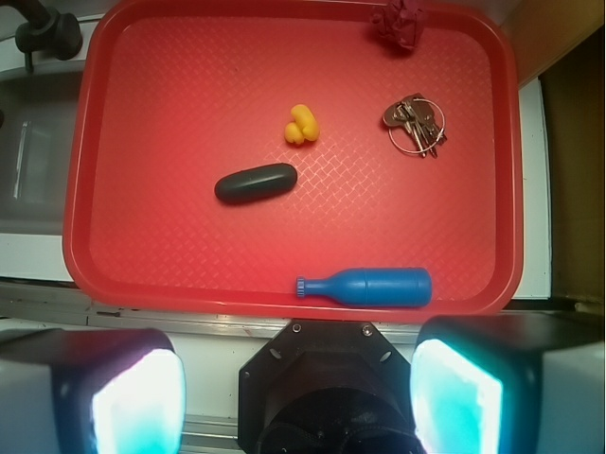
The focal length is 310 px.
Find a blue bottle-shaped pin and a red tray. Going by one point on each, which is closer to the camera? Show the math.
Blue bottle-shaped pin: pixel (367, 286), depth ~ 27.3 cm
Red tray: pixel (169, 113), depth ~ 32.0 cm
Depths: 27.3 < 32.0
Closer: blue bottle-shaped pin
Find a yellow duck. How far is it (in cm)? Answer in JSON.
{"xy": [301, 125], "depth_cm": 30.4}
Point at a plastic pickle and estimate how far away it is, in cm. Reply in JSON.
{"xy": [255, 183], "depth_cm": 29.5}
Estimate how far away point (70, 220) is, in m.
0.294
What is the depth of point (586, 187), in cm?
27.5
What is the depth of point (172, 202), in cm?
31.3
